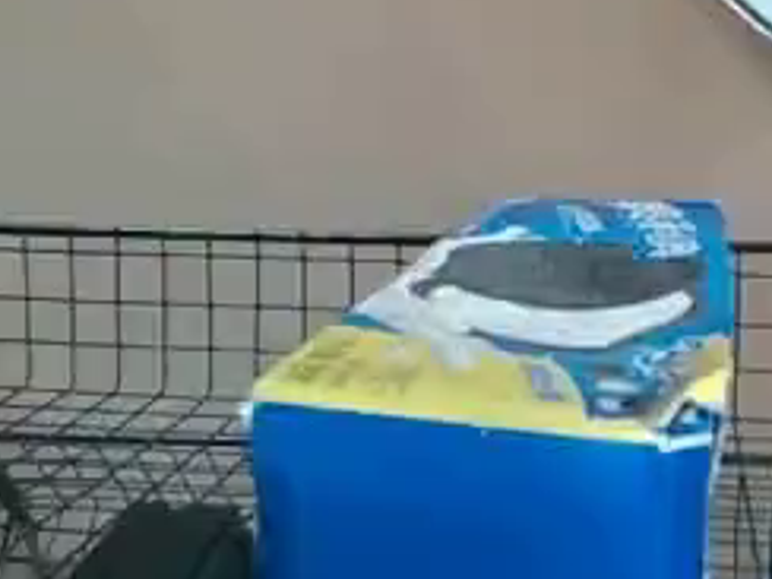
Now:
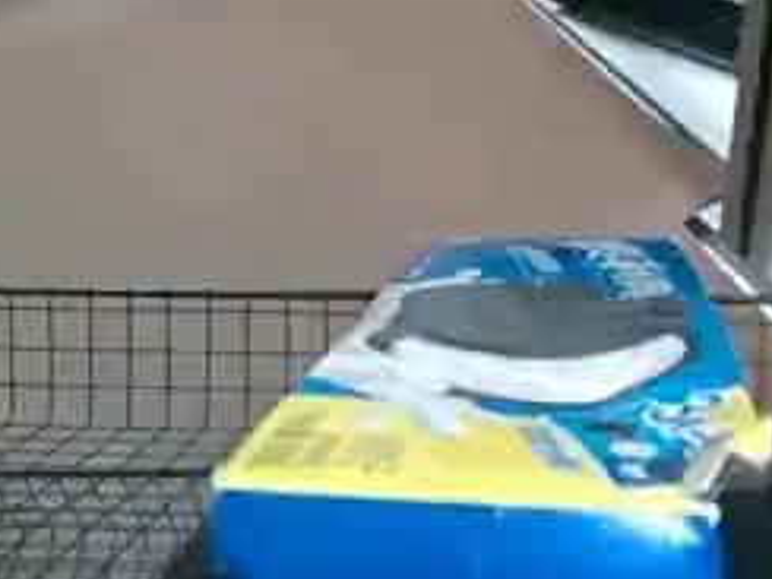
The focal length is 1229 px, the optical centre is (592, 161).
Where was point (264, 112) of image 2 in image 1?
[336, 34]
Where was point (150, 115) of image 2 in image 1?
[212, 37]
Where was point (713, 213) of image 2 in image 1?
out of view
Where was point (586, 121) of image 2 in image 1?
[696, 46]
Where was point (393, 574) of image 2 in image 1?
moved
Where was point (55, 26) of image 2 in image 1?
out of view
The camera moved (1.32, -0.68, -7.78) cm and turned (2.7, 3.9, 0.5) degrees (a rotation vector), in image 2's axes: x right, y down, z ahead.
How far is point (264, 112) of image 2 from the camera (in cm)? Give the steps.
Match in image 1: (336, 34)
Lens distortion: small
With the camera's turn undone = (336, 34) rotated by (-2.7, -3.9, -0.5) degrees = (248, 93)
Parallax in y = 93 - 112 = -19 px
Pixels from centre = 93 - 161 = -68 px
Depth = (focal length * move down - pixels from centre * move ahead) / parallax = (1229 * (-0.68) - (-68) * (-7.78)) / (-19) = (-835.72 - 529.04) / (-19) = -1364.76 / (-19) = 71.8 cm
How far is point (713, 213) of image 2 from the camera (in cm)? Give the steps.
Match in image 1: out of view, so can't triangulate
Depth by eye: about 64.9 cm
